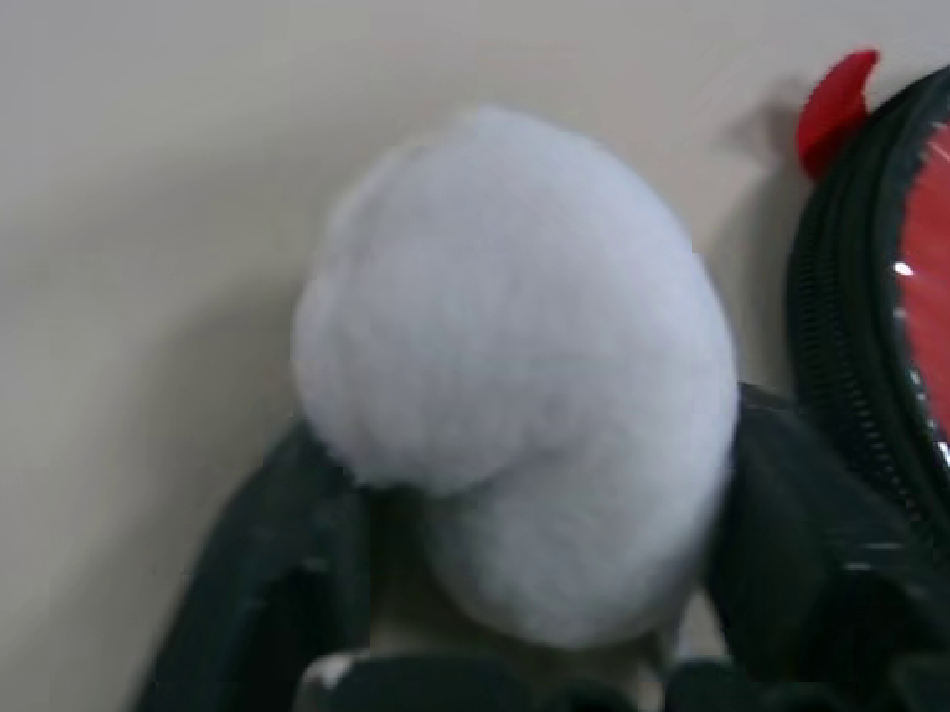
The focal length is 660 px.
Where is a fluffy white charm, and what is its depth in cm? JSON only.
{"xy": [511, 352], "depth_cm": 6.5}
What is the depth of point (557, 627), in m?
0.074
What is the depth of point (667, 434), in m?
0.068
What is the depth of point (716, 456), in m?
0.071
